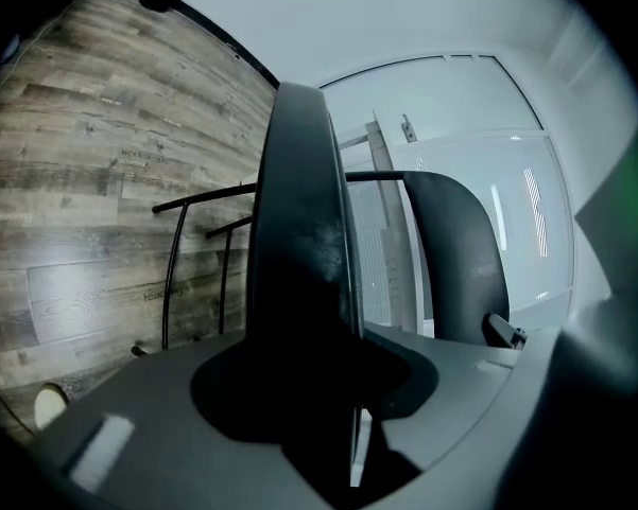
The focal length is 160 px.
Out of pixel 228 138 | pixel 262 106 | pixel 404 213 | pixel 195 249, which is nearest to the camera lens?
pixel 404 213

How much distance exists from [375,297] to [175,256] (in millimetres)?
1104

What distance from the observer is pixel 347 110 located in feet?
3.42

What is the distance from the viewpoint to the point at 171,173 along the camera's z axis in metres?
0.44

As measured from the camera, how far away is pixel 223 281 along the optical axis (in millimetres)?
637

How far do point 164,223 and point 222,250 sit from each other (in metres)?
0.27

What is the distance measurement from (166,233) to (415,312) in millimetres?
918

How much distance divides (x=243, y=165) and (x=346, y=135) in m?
0.63

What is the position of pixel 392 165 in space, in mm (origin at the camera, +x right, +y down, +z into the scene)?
(248, -296, 467)

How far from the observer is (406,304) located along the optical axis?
19.92 inches

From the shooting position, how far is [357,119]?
102.3 centimetres

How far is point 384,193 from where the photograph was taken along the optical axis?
0.51 metres

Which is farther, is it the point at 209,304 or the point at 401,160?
the point at 401,160

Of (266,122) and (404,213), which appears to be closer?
(404,213)

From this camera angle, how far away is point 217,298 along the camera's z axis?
603mm

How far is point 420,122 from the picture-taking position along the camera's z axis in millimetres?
846

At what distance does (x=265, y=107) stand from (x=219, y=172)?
0.94m

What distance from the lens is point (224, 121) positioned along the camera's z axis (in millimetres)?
665

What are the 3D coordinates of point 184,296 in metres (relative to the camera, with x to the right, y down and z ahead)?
(-0.495, 0.160, 0.474)

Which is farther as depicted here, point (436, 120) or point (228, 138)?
point (436, 120)

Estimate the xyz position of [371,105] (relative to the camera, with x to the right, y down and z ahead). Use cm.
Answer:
(43.7, -120.2, 96.3)

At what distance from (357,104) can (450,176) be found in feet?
3.08

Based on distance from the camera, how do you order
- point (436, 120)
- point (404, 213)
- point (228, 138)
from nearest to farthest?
point (404, 213), point (228, 138), point (436, 120)
